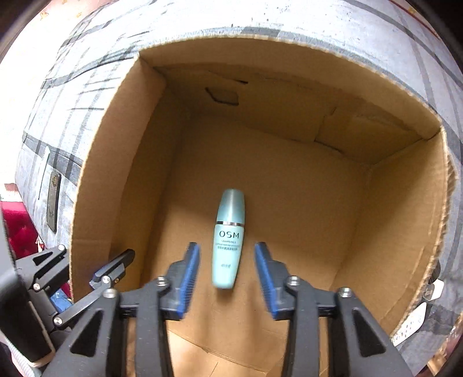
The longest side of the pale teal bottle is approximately 3.6 in.
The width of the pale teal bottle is 1.0 in.
